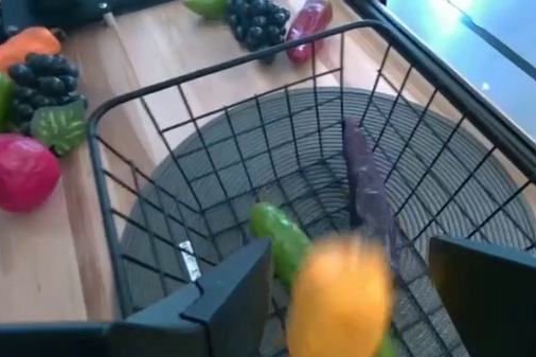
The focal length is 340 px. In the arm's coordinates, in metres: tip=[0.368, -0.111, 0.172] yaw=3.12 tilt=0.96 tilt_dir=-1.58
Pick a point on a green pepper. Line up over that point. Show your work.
Green pepper: at (270, 224)
Where the gripper would land: (337, 350)
Offset right in the image ≈ -0.051 m
Offset up in the image ≈ 0.082 m
Image right, in the arm's axes = (cos(yaw), sin(yaw)) = (cos(3.12), sin(3.12)) = (-1.000, 0.022)
Image up, in the arm's axes = (-sin(yaw), cos(yaw)) = (-0.022, -1.000)
Move = offset right * image right + offset up * image up = -0.051 * (-1.000, 0.022) + 0.082 * (-0.022, -1.000) = (0.049, -0.083) m
New position = tip + move = (0.368, -0.111) + (0.049, -0.083) = (0.417, -0.194) m
Distance to move = sqrt(0.049^2 + (-0.083)^2) = 0.096 m
Lined up to begin with (within 0.02 m)? 0.096 >= 0.02, so no
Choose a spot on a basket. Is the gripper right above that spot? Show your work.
Basket: at (256, 149)
Where the gripper would land: (337, 350)
Offset right in the image ≈ -0.079 m
Offset up in the image ≈ 0.190 m
Image right, in the arm's axes = (cos(yaw), sin(yaw)) = (cos(3.12), sin(3.12)) = (-1.000, 0.022)
Image up, in the arm's axes = (-sin(yaw), cos(yaw)) = (-0.022, -1.000)
Move = offset right * image right + offset up * image up = -0.079 * (-1.000, 0.022) + 0.190 * (-0.022, -1.000) = (0.075, -0.192) m
New position = tip + move = (0.368, -0.111) + (0.075, -0.192) = (0.443, -0.303) m
Distance to move = sqrt(0.075^2 + (-0.192)^2) = 0.206 m
Lined up (within 0.02 m)? 0.206 >= 0.02, so no
